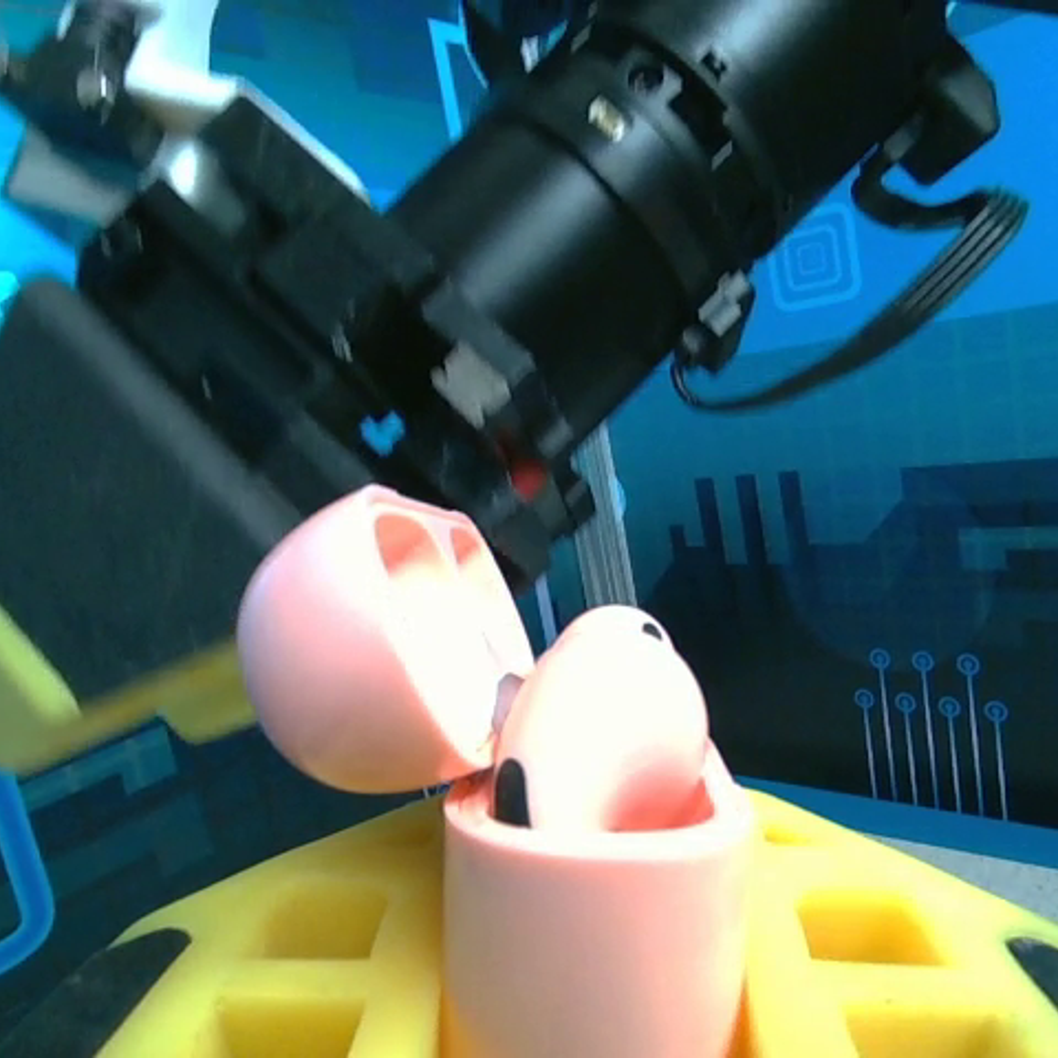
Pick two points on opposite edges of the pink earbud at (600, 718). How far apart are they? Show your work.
Actual size ≈ 1.5 cm
Edges: (506, 722), (707, 715)
Size in pixels = √((707 - 506)² + (722 - 715)²) = 201 px
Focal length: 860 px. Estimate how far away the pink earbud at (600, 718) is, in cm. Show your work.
Depth = focal length × actual size / size in pixels = 860 × 1.5 / 201 = 6.4 cm
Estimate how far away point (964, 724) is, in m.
0.708
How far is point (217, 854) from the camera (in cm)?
58.3
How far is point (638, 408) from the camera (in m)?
0.835
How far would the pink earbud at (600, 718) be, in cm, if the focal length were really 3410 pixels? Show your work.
Depth = focal length × actual size / size in pixels = 3410 × 1.5 / 201 = 25.4 cm
